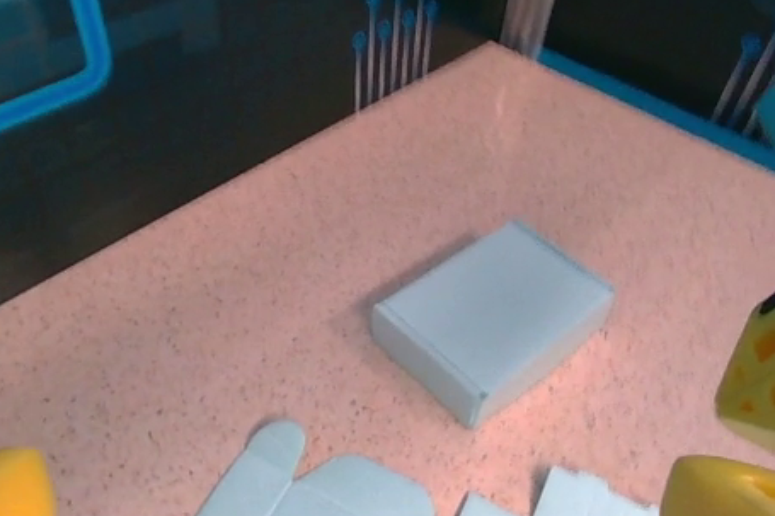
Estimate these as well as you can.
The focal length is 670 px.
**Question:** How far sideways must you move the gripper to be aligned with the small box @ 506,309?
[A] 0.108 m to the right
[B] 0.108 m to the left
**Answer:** A

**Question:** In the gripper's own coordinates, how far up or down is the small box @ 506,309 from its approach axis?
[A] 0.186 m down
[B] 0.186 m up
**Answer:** A

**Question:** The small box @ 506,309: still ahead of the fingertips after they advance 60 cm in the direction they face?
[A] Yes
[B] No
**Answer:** B

